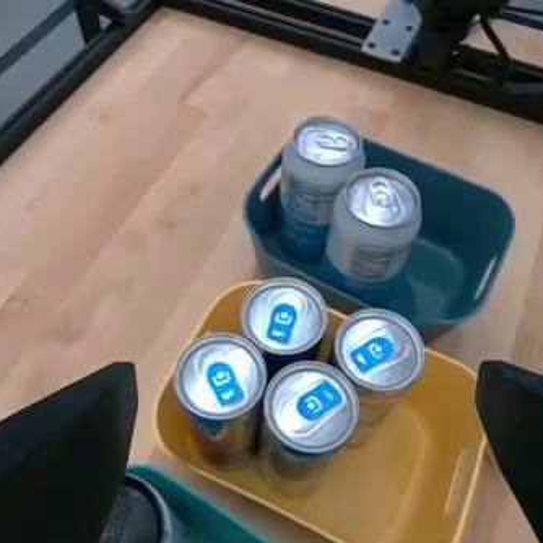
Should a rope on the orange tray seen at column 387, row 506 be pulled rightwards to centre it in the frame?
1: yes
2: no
2: no

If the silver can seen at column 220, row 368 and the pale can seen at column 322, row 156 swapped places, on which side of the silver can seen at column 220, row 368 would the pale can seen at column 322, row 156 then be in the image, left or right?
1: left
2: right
1: left

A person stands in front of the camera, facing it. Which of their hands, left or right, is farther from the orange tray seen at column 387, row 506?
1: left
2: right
2: right

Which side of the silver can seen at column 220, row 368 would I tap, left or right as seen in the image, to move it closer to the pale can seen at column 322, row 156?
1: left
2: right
1: left

